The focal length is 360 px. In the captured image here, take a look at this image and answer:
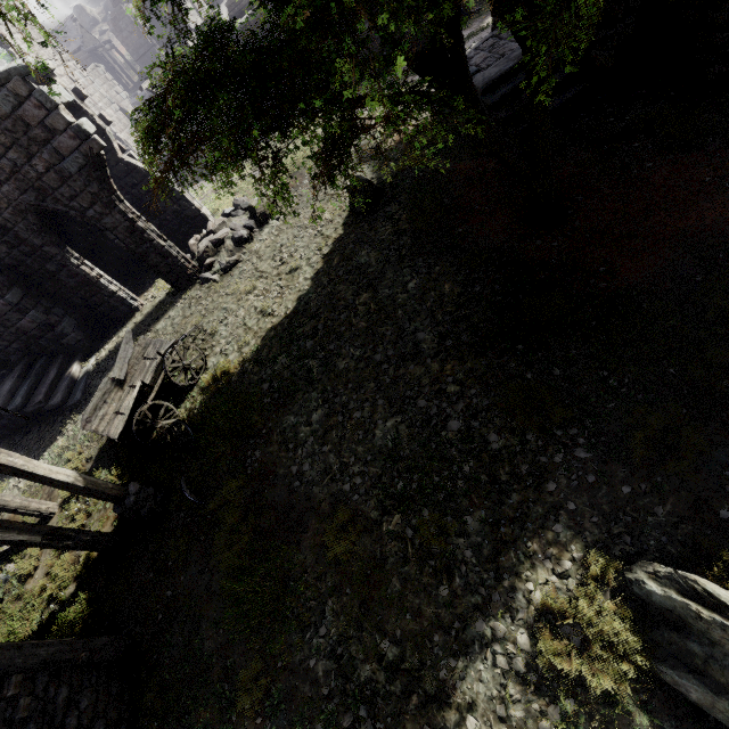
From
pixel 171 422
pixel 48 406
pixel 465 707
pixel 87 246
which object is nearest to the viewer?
pixel 465 707

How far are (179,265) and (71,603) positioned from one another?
10.3 m

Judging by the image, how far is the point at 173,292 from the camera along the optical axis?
13.8 metres

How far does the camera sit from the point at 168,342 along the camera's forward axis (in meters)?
10.7

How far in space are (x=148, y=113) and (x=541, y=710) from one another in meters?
10.5

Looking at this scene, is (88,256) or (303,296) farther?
(88,256)

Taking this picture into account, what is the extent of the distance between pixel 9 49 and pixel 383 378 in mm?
25285

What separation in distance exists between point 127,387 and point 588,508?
11.6 m

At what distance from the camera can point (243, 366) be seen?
10078mm

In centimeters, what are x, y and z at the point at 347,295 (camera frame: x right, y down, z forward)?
(-44, -185, 979)

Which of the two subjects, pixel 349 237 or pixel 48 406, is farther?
pixel 48 406

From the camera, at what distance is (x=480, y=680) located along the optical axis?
461cm

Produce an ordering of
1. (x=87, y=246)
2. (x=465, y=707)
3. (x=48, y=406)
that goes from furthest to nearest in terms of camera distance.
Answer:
(x=87, y=246) > (x=48, y=406) > (x=465, y=707)

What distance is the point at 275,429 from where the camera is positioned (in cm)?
841

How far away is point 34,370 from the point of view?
526 inches

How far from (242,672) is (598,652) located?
526cm

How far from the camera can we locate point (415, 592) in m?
5.45

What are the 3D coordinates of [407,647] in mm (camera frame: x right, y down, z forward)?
(602, 3989, 5137)

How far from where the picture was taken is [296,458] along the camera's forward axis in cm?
775

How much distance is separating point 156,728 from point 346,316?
28.3 ft

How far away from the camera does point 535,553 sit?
505cm

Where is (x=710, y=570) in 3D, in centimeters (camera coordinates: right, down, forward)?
(401, 239, 423)

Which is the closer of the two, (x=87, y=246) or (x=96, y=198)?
(x=96, y=198)
